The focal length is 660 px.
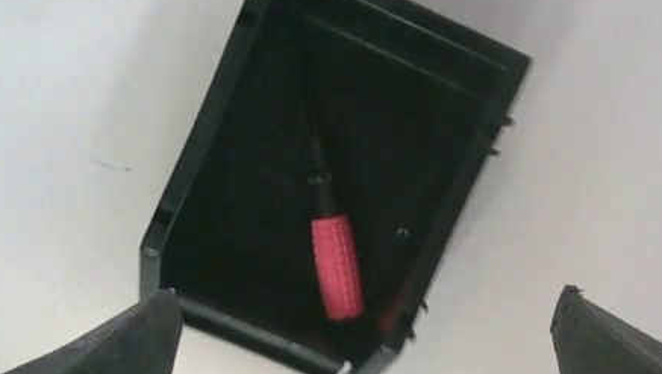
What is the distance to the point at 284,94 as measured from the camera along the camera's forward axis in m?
0.35

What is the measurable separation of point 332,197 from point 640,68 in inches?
7.17

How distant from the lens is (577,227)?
0.35 meters

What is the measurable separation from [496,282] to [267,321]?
129 mm

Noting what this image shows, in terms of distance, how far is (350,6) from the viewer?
0.970 ft

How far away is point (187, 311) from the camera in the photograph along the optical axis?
308 mm

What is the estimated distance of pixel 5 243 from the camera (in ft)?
1.16

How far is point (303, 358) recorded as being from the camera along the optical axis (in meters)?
0.31

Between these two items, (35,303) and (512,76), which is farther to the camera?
(35,303)

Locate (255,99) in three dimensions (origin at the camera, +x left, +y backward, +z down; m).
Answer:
(0.039, -0.350, -0.045)

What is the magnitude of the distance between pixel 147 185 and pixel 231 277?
0.07m

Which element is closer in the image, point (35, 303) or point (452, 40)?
point (452, 40)

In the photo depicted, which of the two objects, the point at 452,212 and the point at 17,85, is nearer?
the point at 452,212

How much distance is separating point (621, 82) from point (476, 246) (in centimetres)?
11.9

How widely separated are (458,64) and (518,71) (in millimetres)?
36

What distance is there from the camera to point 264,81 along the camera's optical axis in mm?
348

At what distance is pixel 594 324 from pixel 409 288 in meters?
0.16

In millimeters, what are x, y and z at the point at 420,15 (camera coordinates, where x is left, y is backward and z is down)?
(-39, -284, -73)

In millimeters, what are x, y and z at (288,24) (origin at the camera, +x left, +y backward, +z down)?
(20, -332, -80)

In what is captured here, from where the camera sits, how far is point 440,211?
0.28 metres

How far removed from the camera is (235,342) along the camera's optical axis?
31.2 centimetres
